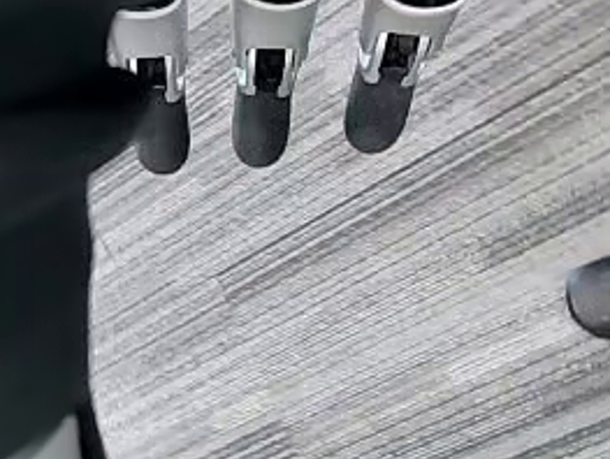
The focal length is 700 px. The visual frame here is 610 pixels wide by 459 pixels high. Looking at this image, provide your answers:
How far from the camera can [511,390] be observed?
1.876 ft

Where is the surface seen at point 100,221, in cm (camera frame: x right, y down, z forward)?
(-20.7, -0.8, 69.0)

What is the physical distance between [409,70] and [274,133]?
0.04 m

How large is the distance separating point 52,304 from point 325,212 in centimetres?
55.3

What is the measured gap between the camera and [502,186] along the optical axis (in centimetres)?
57.4

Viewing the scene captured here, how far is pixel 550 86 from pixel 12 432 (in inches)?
22.14

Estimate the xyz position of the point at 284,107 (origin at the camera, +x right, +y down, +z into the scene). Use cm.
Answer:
(-0.5, -3.1, 17.5)

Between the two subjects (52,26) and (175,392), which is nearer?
(52,26)

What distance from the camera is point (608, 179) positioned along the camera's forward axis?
55.3 centimetres

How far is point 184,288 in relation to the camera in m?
0.66

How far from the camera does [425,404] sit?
0.59 m

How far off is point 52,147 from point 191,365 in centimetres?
61.5

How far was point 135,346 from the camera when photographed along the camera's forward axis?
0.67m

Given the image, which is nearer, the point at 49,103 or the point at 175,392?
the point at 49,103

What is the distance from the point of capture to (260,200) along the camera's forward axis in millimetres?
634

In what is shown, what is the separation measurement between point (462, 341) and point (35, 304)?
0.55 metres

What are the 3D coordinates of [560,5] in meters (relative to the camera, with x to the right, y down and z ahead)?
(0.194, -0.173, 0.566)

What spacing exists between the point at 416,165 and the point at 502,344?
0.16 meters

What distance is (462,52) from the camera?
58.7cm

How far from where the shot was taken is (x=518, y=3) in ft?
1.89
